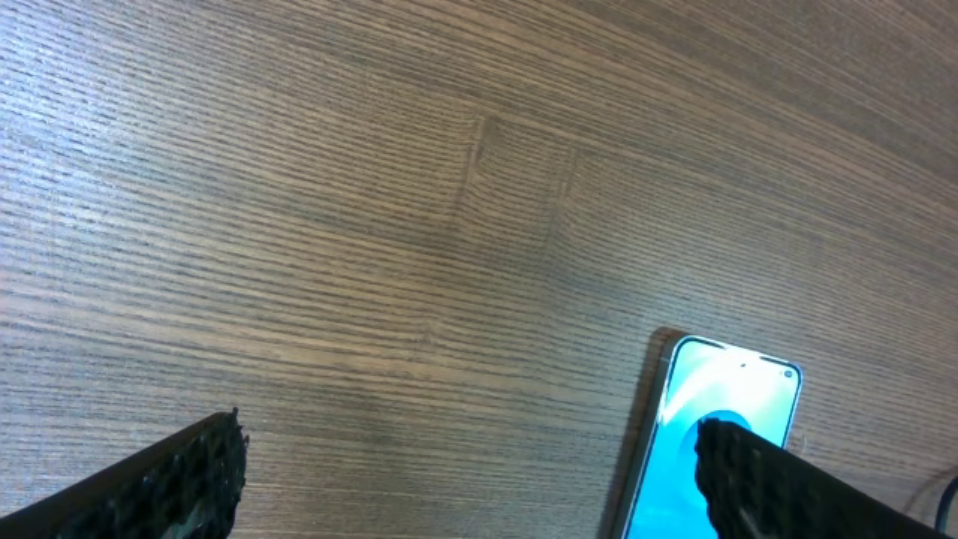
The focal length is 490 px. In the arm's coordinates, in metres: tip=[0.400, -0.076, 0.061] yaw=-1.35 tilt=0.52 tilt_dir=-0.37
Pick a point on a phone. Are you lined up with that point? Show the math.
Phone: at (723, 382)
Where the gripper would land: (411, 361)
Gap right in the image ≈ 0.128 m
Gap up in the image ≈ -0.014 m
Image right, in the arm's axes = (cos(yaw), sin(yaw)) = (cos(-1.35), sin(-1.35)) = (0.219, -0.976)
Image up, in the arm's axes = (-sin(yaw), cos(yaw)) = (0.976, 0.219)
Move = gap right * image right + gap up * image up = 0.128 * (0.219, -0.976) + (-0.014) * (0.976, 0.219) = (0.014, -0.128) m
New position = tip + move = (0.400, -0.076) + (0.014, -0.128) = (0.414, -0.204) m
Distance to move = sqrt(0.014^2 + (-0.128)^2) = 0.129 m
Lined up (within 0.02 m)? 0.129 >= 0.02, so no
